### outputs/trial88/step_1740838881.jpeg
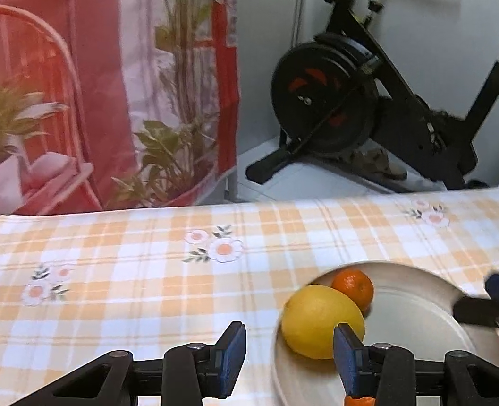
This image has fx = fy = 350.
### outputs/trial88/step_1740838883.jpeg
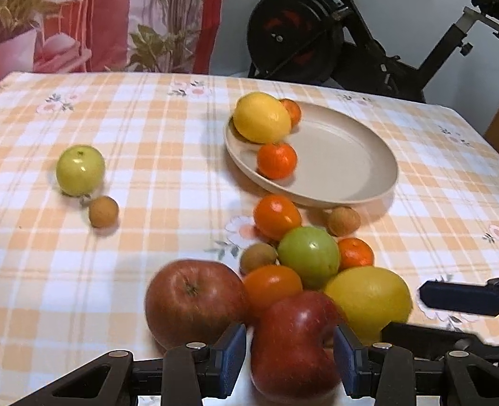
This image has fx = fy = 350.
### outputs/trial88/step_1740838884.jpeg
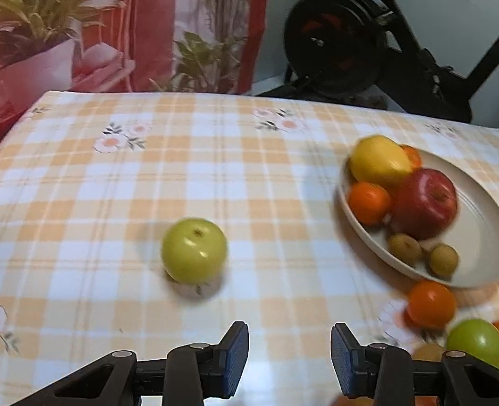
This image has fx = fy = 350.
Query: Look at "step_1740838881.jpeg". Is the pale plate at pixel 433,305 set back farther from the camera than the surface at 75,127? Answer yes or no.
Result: no
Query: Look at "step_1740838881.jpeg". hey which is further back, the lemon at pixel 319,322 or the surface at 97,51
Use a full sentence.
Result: Out of the lemon at pixel 319,322 and the surface at 97,51, the one further from the camera is the surface at 97,51.
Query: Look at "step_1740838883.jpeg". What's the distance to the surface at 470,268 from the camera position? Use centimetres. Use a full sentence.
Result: The distance between the lens and the surface at 470,268 is 30.8 centimeters.
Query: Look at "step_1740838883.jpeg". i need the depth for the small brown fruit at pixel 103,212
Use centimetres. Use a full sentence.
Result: The picture puts the small brown fruit at pixel 103,212 at a depth of 27.3 centimeters.
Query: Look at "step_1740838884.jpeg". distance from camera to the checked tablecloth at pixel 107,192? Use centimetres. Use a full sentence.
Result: From the lens, the checked tablecloth at pixel 107,192 is about 31.5 centimeters away.
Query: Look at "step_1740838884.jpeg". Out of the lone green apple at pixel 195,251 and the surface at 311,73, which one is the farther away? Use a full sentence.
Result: Of the lone green apple at pixel 195,251 and the surface at 311,73, the one with the larger depth is the surface at 311,73.
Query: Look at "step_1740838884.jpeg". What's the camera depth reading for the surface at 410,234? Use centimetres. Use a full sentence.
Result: Measured from the camera, the surface at 410,234 is 27.3 centimeters away.
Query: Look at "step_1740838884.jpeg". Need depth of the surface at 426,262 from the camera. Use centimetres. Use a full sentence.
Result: The z-distance from the camera to the surface at 426,262 is 28.1 centimeters.
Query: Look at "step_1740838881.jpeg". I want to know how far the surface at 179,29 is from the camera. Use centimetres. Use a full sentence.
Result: The camera is separated from the surface at 179,29 by 71.2 centimeters.
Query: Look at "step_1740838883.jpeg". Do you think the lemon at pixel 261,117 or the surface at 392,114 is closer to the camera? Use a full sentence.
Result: Depth-wise, of the lemon at pixel 261,117 and the surface at 392,114, the nearer is the lemon at pixel 261,117.
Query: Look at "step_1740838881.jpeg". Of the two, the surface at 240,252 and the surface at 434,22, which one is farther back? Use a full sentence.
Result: Comparing the surface at 434,22 and the surface at 240,252, the more distant object is the surface at 434,22.
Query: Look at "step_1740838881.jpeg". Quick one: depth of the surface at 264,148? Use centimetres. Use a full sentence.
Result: The picture puts the surface at 264,148 at a depth of 161.6 centimeters.
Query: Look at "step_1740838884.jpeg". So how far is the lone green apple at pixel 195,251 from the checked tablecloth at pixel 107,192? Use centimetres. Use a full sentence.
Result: A string stretched from the lone green apple at pixel 195,251 to the checked tablecloth at pixel 107,192 would measure 13.8 centimeters.
